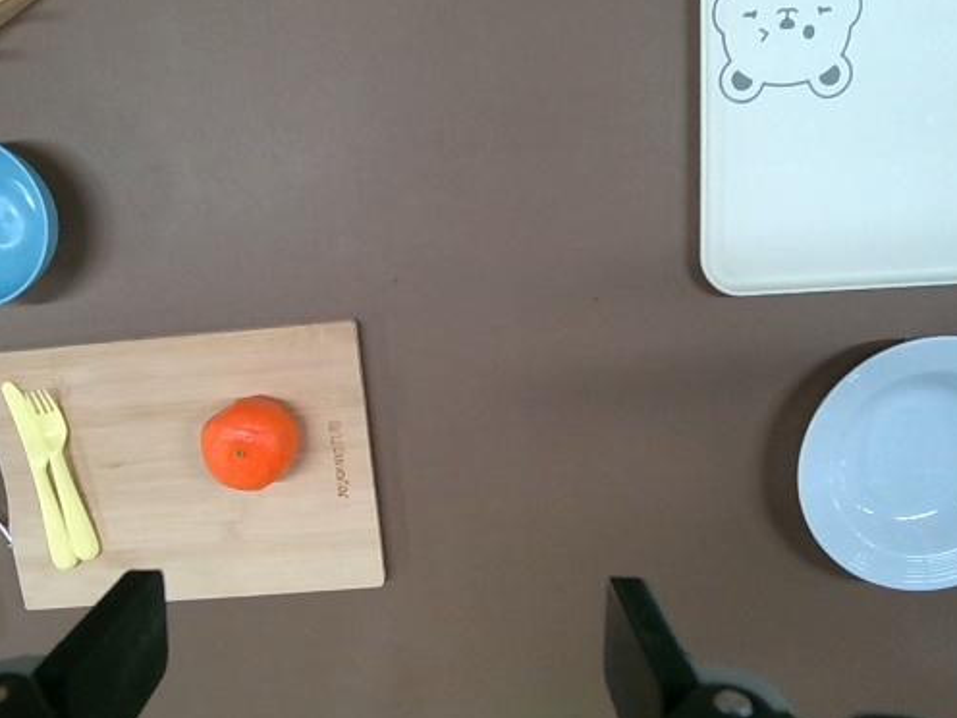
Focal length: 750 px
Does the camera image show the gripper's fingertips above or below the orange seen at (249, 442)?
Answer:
Below.
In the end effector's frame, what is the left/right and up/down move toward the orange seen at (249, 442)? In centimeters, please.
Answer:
Left by 13.4 cm / down by 5.7 cm.
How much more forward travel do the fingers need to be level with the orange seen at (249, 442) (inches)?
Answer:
Roughly 16.3 in.
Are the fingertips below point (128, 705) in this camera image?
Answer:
No.
